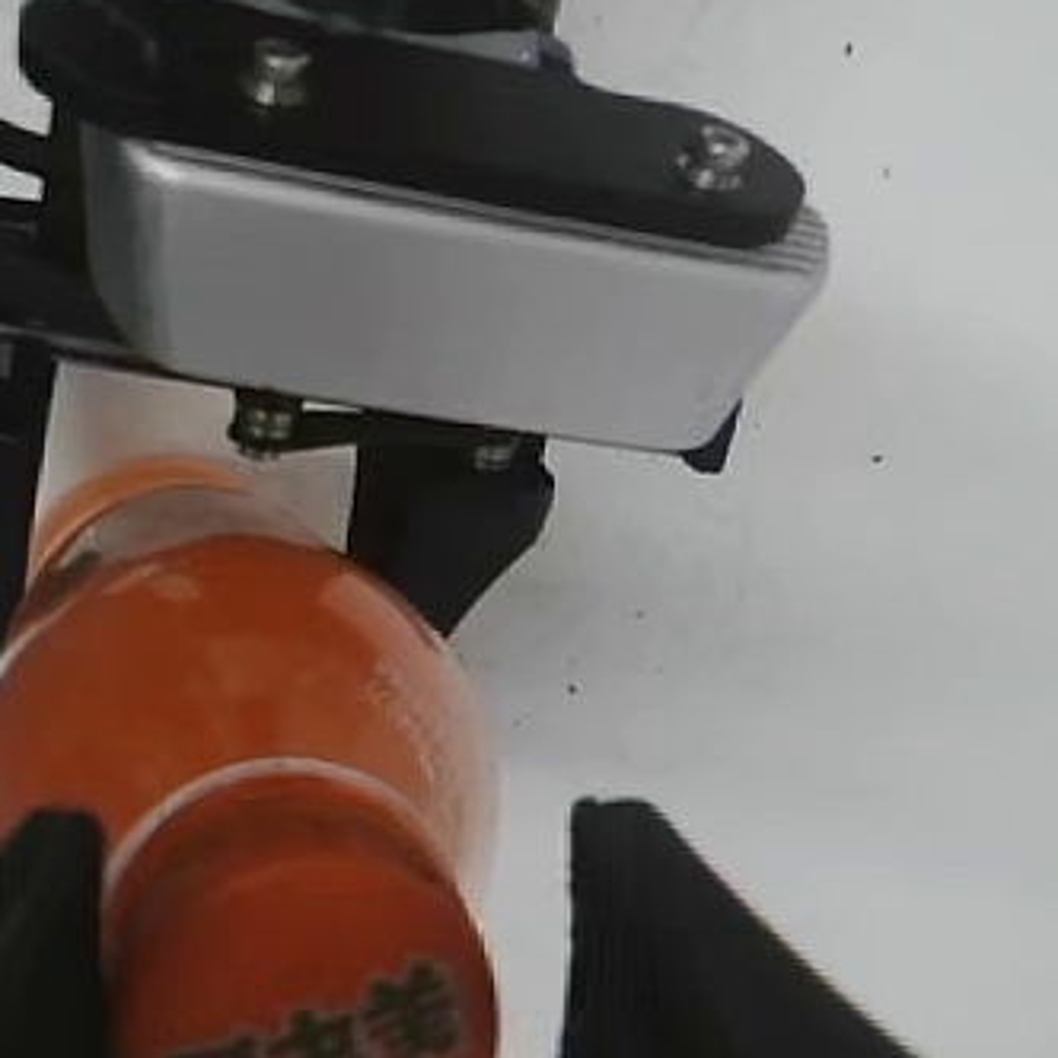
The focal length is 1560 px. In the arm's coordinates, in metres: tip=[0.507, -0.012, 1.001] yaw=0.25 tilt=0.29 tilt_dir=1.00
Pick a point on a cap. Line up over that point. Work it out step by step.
Cap: pixel (301, 1040)
Where the gripper would land: (349, 924)
Gap right in the image ≈ -0.006 m
Gap up in the image ≈ -0.004 m
Image right, in the arm's axes = (cos(yaw), sin(yaw)) = (cos(0.25), sin(0.25)) = (0.969, 0.247)
Image up, in the arm's axes = (-sin(yaw), cos(yaw)) = (-0.247, 0.969)
Move = gap right * image right + gap up * image up = -0.006 * (0.969, 0.247) + (-0.004) * (-0.247, 0.969) = (-0.005, -0.005) m
Goal = tip + move = (0.507, -0.012) + (-0.005, -0.005) = (0.502, -0.017) m
Length of the move = sqrt((-0.005)^2 + (-0.005)^2) = 0.007 m
Already lined up (within 0.02 m)? 0.007 < 0.02, so yes
